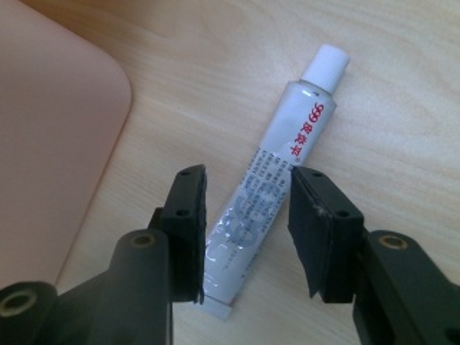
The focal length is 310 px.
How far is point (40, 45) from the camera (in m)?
0.10
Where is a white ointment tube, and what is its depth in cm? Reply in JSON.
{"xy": [306, 104], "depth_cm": 12.0}
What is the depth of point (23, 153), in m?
0.11
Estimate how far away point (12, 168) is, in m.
0.11
